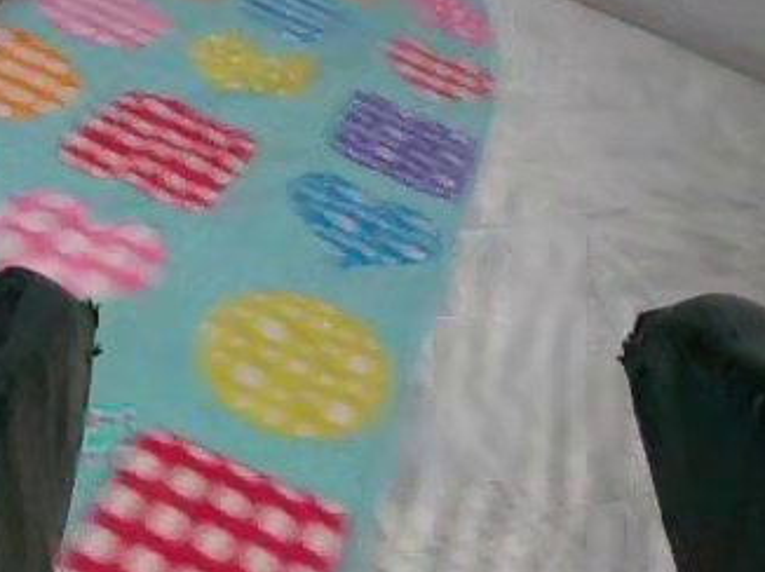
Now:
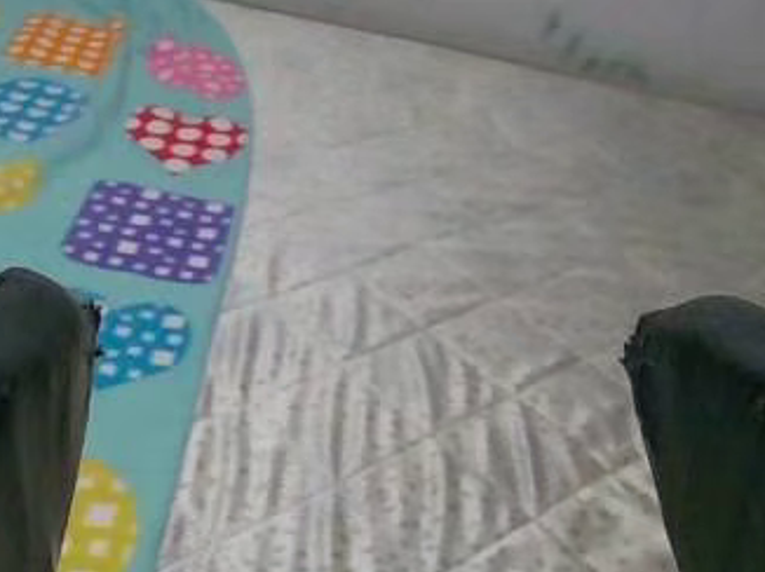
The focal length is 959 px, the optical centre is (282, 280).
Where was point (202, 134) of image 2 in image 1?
[452, 72]
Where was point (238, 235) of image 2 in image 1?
[479, 167]
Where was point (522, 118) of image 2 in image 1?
[746, 126]
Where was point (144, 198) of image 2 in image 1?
[398, 114]
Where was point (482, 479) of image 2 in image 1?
hidden
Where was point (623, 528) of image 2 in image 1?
out of view
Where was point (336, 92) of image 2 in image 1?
[573, 63]
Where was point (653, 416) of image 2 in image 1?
on the gripper
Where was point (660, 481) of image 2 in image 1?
on the gripper
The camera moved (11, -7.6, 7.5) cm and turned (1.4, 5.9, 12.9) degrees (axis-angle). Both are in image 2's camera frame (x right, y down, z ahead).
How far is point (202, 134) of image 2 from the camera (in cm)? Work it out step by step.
Same point in image 1: (452, 72)
Lens distortion: small
With the camera's turn undone = (452, 72) rotated by (-1.4, -5.9, -12.9) degrees = (305, 77)
Parallax in x = 305 − 202 = 103 px
Pixels from centre = 305 − 282 = 23 px
Depth = (focal length × move right − pixels from centre × move ahead) / parallax = (959 × 11 − 23 × 7.5) / 103 = (10549 − 172.5) / 103 = 10376.5 / 103 = 100.7 cm
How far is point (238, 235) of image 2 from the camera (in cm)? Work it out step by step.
Same point in image 1: (479, 167)
Lens distortion: small
With the camera's turn undone = (479, 167) rotated by (-1.4, -5.9, -12.9) degrees = (351, 163)
Parallax in x = 351 − 238 = 113 px
Pixels from centre = 351 − 282 = 69 px
Depth = (focal length × move right − pixels from centre × move ahead) / parallax = (959 × 11 − 69 × 7.5) / 113 = (10549 − 517.5) / 113 = 10031.5 / 113 = 88.8 cm
